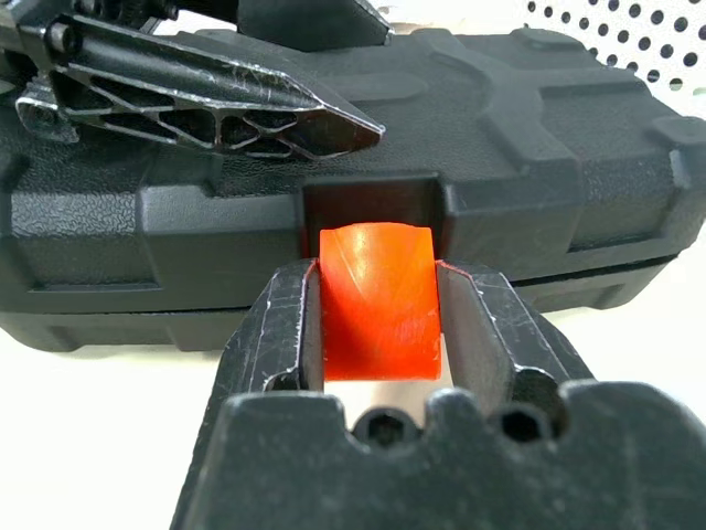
**The latch seen at 378,297 — depth?
A. 17.8 centimeters B. 6.0 centimeters C. 10.3 centimeters**
C. 10.3 centimeters

**quick q: the spot at pixel 404,85 under 40 centimeters from the cam?
A. No B. Yes**
B. Yes

**How far does the camera sit from the spot at pixel 128,78?
A. 16.7 centimeters B. 9.5 centimeters**
B. 9.5 centimeters

**So how far away from us is the spot at pixel 556,52 in this picture?
A. 8.2 centimeters B. 18.1 centimeters C. 3.8 centimeters D. 1.7 centimeters**
B. 18.1 centimeters

**I want to know how far the spot at pixel 565,38 is from the camera.
A. 12.3 centimeters B. 18.6 centimeters**
B. 18.6 centimeters

**Which would the camera see as farther away: the spot at pixel 382,248 or the spot at pixel 389,81?
A. the spot at pixel 382,248 B. the spot at pixel 389,81**
B. the spot at pixel 389,81

